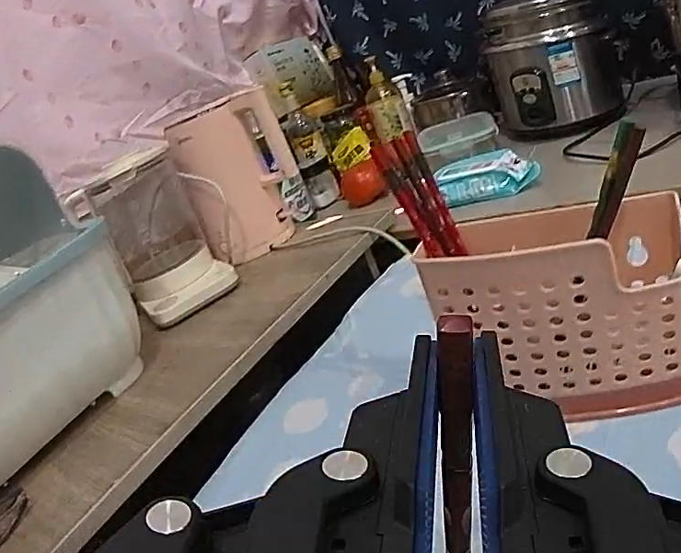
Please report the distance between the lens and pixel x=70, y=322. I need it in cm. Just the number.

55.5

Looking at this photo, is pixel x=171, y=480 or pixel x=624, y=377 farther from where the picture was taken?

pixel x=171, y=480

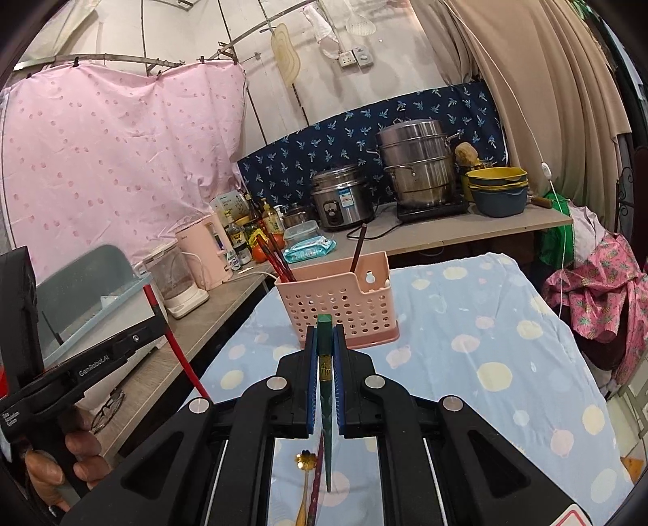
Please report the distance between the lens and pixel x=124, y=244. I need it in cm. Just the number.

66.9

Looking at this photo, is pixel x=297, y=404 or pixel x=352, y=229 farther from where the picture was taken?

pixel x=352, y=229

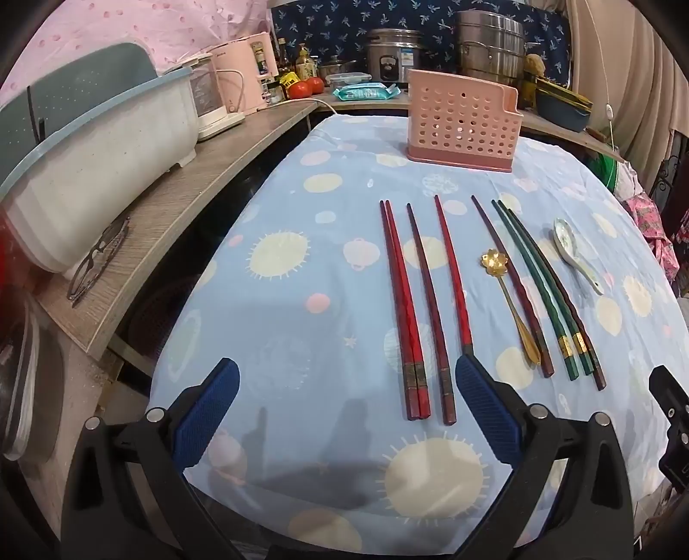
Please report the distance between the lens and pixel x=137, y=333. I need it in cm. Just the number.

40.9

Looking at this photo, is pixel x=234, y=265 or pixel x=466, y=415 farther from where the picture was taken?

pixel x=234, y=265

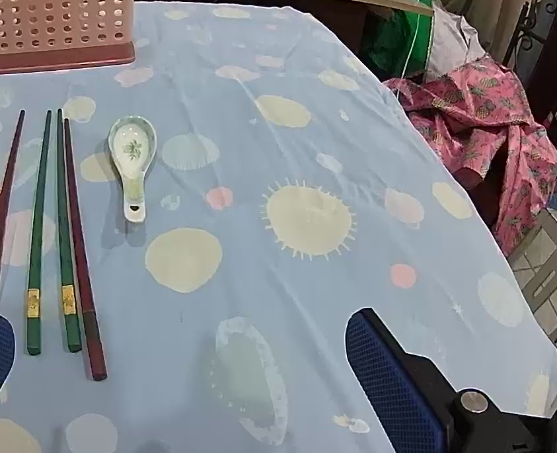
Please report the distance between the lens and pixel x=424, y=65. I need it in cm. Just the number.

95.7

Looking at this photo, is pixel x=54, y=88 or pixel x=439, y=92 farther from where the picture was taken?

pixel x=439, y=92

